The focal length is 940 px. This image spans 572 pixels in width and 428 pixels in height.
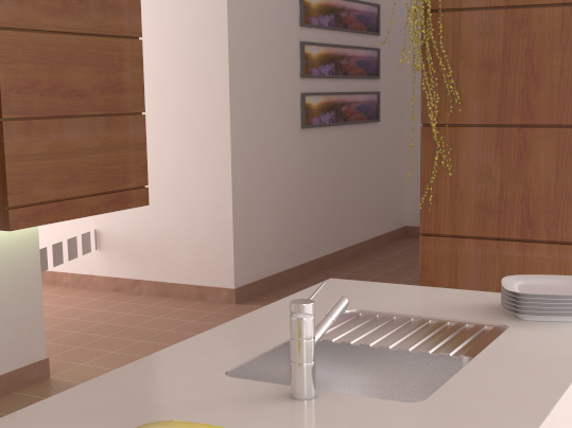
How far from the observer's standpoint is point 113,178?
13.9 feet

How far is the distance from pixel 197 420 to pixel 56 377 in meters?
3.10

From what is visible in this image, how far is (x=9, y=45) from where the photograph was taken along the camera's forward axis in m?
3.65

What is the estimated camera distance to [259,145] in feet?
20.1

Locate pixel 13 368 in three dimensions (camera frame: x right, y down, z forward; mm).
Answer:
(-1225, 696, 4250)

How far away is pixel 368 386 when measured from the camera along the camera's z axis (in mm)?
1999

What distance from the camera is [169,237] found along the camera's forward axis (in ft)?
20.0

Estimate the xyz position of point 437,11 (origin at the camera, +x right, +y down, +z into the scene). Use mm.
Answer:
(537, -717, 3341)

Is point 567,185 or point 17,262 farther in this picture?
point 17,262

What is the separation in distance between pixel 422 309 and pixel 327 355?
0.35 metres

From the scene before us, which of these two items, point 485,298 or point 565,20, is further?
point 565,20

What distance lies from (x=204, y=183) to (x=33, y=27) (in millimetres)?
2291

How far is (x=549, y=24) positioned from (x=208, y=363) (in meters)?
1.90

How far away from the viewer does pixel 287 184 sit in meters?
6.48

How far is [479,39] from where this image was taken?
10.7 feet

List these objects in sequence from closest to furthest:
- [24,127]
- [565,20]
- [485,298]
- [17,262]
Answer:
[485,298] < [565,20] < [24,127] < [17,262]

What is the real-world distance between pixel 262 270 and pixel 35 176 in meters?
2.62

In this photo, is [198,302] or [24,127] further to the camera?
[198,302]

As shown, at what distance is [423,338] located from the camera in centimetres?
203

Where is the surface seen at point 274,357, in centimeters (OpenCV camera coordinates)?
(-2, 30, 196)

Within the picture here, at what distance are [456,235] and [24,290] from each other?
2028 millimetres

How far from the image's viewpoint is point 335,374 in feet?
6.67

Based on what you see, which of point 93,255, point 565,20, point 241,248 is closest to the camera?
point 565,20
